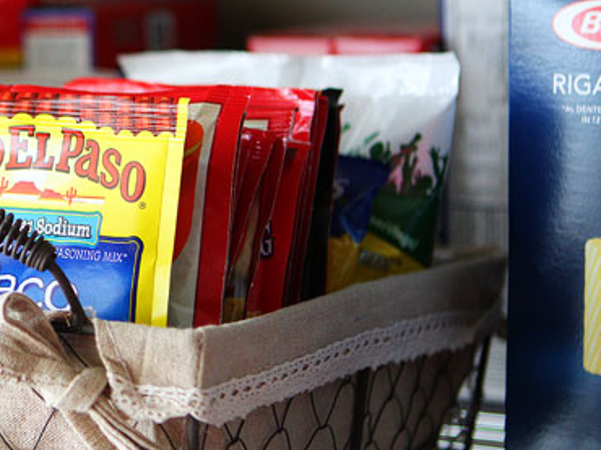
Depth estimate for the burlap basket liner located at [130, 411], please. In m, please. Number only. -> 0.782
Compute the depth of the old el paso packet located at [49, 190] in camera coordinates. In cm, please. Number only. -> 83.9
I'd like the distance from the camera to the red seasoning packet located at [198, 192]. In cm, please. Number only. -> 83.2
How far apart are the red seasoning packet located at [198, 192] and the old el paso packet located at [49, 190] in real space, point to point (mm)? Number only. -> 59
